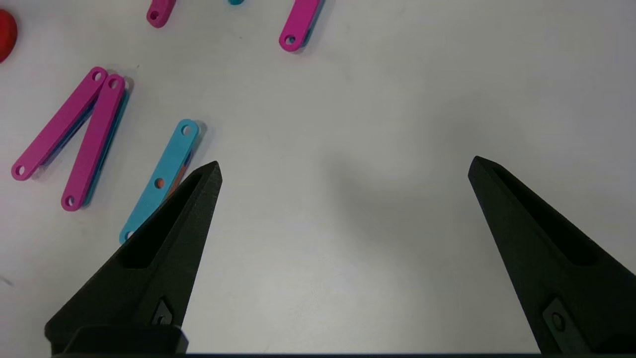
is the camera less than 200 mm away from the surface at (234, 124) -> no
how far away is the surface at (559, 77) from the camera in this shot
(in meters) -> 0.244 m
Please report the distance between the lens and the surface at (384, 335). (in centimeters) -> 23.5 cm
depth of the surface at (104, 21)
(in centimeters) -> 32.0 cm
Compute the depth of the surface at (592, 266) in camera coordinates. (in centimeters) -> 7.7 cm
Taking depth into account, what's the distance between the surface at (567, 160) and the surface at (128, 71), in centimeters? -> 38.2 cm
